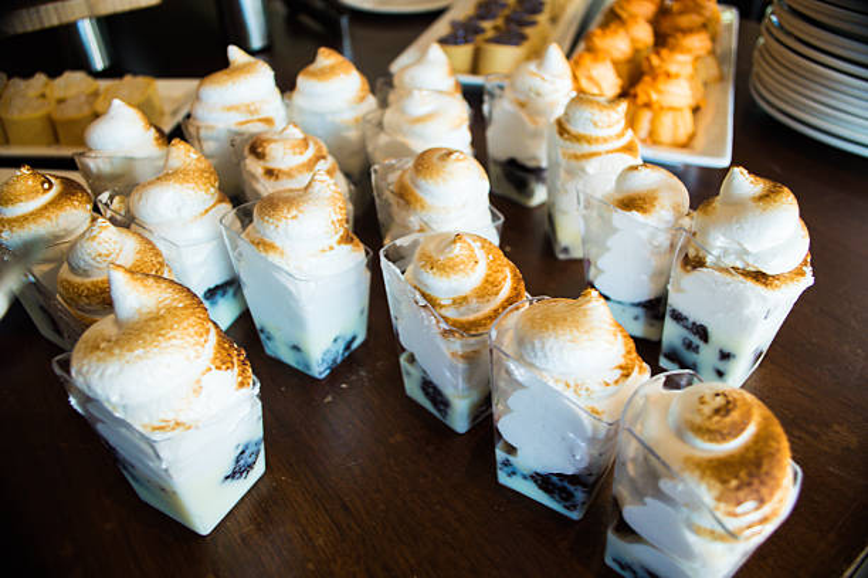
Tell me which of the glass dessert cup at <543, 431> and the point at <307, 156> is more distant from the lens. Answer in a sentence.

Of the two, the glass dessert cup at <543, 431> and the point at <307, 156>, the farther is the point at <307, 156>.

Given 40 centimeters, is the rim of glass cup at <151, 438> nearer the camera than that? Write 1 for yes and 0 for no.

1

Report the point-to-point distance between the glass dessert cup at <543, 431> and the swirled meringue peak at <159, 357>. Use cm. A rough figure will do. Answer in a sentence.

From the glass dessert cup at <543, 431> to the swirled meringue peak at <159, 357> it is 12 centimeters.

